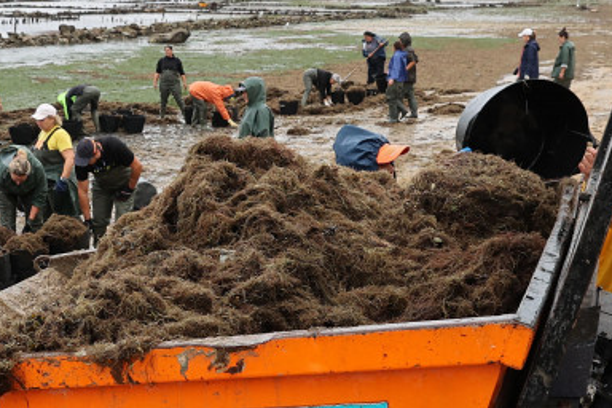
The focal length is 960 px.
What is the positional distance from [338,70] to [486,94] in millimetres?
24354

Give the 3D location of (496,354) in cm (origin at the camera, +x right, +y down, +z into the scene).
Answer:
(41, 32, 206)

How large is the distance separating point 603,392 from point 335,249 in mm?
932

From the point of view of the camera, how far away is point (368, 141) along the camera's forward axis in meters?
6.35

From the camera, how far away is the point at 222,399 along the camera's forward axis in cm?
234

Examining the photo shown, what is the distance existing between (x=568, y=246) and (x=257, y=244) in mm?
978

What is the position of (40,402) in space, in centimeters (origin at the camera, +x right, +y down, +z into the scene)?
(-71, 53, 255)

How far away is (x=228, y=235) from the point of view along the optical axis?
3.19 meters

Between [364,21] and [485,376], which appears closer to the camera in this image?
[485,376]

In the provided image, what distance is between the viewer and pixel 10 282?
23.1 feet

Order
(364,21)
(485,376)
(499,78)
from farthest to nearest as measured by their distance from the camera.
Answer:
(364,21)
(499,78)
(485,376)

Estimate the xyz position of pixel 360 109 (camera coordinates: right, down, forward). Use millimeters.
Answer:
(1193, -2043, 21086)

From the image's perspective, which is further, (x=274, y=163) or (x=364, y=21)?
(x=364, y=21)

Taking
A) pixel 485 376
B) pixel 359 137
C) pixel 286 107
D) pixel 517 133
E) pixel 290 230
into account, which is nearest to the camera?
pixel 485 376

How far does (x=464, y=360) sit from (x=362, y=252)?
3.48ft

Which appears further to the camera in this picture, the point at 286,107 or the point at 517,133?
the point at 286,107

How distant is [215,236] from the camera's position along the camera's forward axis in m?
3.19

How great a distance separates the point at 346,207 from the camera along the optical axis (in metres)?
3.50

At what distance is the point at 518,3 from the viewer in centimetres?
7580

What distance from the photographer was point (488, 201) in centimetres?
350

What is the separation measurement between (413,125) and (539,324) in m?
16.9

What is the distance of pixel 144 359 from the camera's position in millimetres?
2372

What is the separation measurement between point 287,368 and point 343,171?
1728 mm
